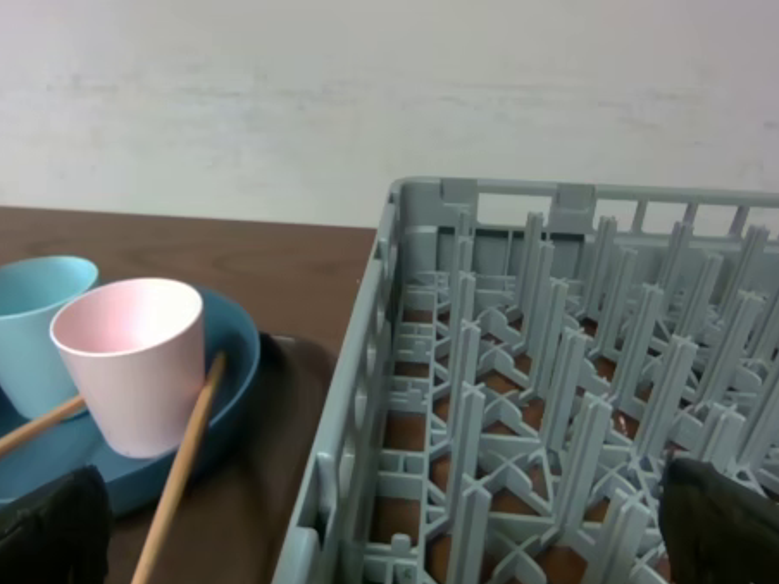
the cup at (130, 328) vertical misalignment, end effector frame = 7.6 cm down.
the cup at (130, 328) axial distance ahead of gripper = 22.0 cm.
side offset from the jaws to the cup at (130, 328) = 14.4 cm left.
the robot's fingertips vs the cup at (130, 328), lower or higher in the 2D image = Lower.
